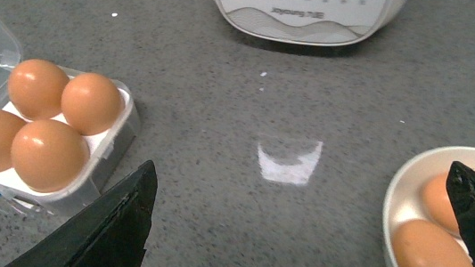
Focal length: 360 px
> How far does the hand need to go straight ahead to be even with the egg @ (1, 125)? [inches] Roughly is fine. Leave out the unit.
5
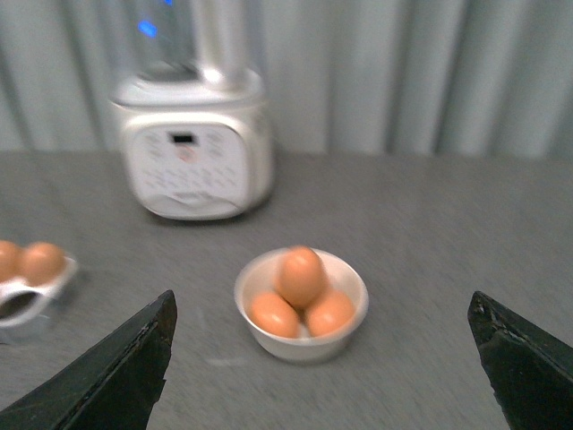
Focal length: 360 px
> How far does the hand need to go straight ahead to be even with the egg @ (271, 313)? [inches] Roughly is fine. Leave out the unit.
6
